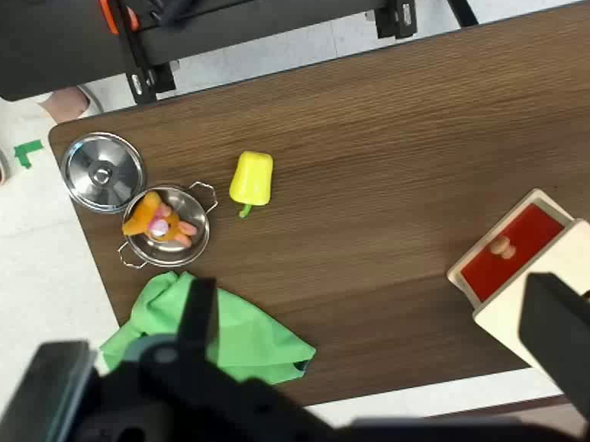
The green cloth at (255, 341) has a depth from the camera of 70 cm.
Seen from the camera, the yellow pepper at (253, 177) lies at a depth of 60 cm.
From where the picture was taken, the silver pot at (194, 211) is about 66 cm away.
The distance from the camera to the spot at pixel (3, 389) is 162 cm.
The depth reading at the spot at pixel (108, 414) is 11 cm.
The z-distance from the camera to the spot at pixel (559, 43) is 59 cm.
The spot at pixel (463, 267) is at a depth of 66 cm.
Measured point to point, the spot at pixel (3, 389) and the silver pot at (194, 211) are 132 cm apart.
